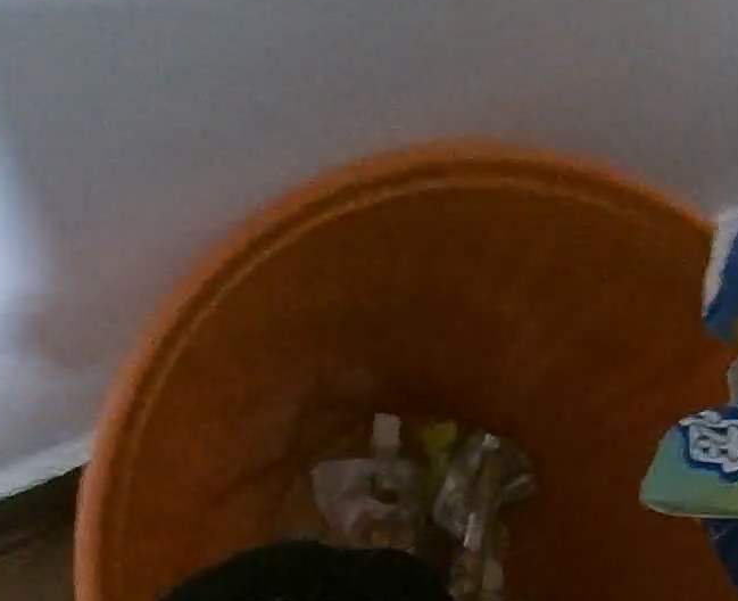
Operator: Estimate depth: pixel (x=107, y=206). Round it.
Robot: 17 cm.
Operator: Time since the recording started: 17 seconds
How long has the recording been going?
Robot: 17 seconds
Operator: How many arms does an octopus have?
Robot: An octopus has eight arms.
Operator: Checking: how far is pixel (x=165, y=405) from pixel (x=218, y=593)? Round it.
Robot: 10 cm.
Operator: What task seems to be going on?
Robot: A wrapper or packet seems to be being dropped into a bin.
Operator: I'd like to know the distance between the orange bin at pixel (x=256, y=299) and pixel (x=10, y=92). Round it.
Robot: 10 cm.
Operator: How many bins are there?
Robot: Just one
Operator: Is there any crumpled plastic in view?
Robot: Yes, there is some crumpled clear plastic.
